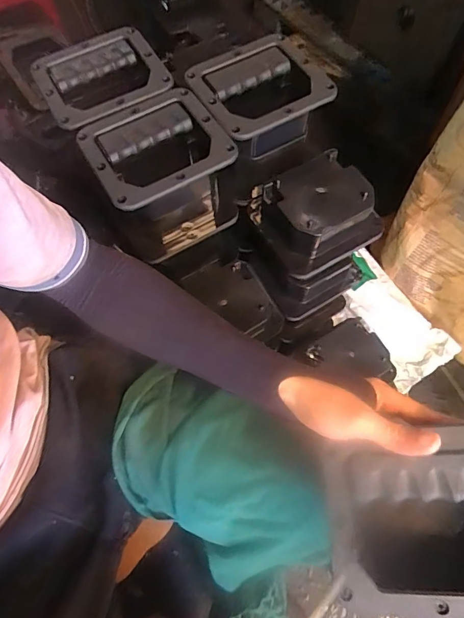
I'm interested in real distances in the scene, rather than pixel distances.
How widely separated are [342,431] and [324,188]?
12.28 inches

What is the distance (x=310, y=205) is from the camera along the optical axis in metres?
0.498

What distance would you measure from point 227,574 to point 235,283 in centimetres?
36.7

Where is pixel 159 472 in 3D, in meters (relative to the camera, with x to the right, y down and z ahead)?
(-0.073, 0.165, 0.411)

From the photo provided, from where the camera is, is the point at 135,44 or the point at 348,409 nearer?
the point at 348,409

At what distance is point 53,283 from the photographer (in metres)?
0.373

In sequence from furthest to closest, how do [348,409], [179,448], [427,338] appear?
[427,338]
[179,448]
[348,409]

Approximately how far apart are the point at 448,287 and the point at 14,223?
78.4 centimetres

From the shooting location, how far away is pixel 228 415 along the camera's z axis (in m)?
0.415

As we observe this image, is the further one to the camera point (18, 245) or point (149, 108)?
point (149, 108)

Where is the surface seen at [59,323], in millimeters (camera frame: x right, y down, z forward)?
(-211, 18, 500)

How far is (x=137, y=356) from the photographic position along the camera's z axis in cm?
50.8

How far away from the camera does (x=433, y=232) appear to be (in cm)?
79.1

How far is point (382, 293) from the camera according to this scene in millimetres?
858

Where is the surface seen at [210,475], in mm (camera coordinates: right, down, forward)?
(-21, 162, 396)

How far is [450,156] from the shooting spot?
700mm

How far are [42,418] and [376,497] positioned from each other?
1.253 feet

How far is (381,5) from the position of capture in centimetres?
116.2

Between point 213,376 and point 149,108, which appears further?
point 149,108

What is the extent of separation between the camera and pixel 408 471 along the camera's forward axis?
310 millimetres

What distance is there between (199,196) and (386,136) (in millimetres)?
941

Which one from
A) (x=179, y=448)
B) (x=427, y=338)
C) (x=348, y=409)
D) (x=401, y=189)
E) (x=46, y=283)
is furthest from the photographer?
(x=401, y=189)

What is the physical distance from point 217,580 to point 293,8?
1548 millimetres
